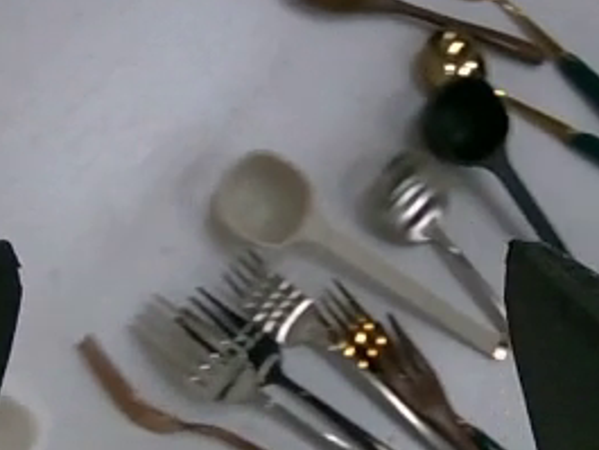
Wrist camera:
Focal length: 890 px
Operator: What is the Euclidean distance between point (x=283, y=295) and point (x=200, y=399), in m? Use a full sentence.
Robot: As the crow flies, point (x=283, y=295) to point (x=200, y=399) is 0.063 m.
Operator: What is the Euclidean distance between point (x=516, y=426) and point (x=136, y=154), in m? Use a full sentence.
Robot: As the crow flies, point (x=516, y=426) to point (x=136, y=154) is 0.241 m.
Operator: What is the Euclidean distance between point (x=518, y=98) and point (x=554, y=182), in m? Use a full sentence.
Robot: As the crow flies, point (x=518, y=98) to point (x=554, y=182) is 0.051 m.
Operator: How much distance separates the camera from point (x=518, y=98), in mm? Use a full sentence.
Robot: The distance between the lens and point (x=518, y=98) is 501 mm.
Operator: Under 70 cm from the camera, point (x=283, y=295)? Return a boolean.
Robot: true
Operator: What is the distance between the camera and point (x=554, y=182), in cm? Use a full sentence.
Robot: The z-distance from the camera to point (x=554, y=182) is 49.9 cm.
